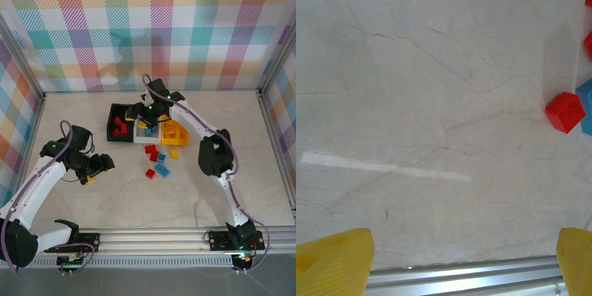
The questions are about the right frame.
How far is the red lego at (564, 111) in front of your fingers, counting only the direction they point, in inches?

7.1 inches

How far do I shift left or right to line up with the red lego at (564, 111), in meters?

0.108 meters to the right

